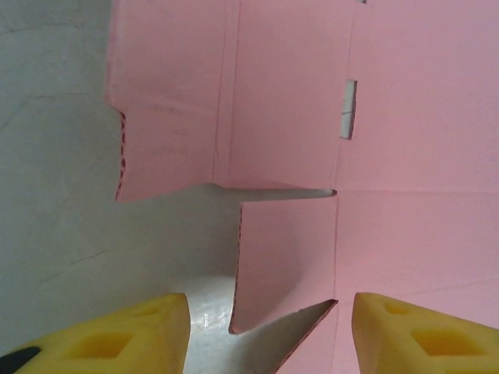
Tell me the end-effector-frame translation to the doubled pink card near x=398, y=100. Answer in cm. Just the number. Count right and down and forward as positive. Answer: 4.8, -4.6, 5.7
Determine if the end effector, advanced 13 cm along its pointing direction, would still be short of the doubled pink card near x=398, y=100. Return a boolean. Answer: false
